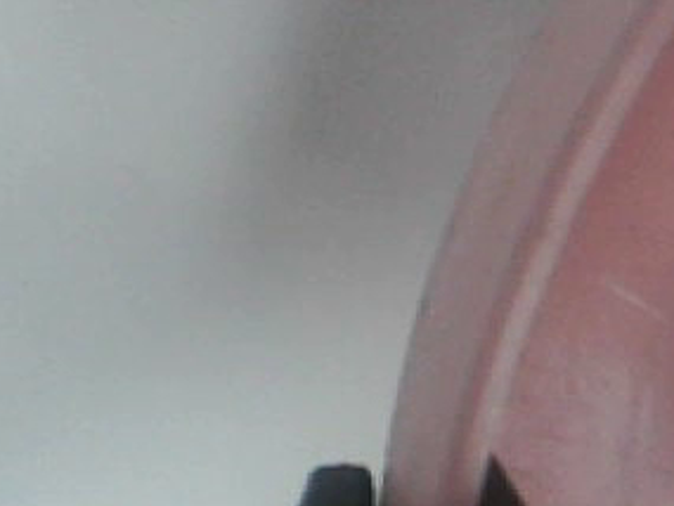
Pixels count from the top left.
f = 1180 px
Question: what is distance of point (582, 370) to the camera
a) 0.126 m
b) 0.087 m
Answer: a)

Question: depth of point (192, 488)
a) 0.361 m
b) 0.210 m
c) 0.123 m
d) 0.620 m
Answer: b)

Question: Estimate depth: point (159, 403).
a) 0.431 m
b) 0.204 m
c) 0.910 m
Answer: b)

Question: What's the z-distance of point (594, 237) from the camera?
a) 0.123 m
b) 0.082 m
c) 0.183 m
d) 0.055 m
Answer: a)

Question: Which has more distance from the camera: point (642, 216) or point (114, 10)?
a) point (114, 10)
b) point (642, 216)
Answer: a)

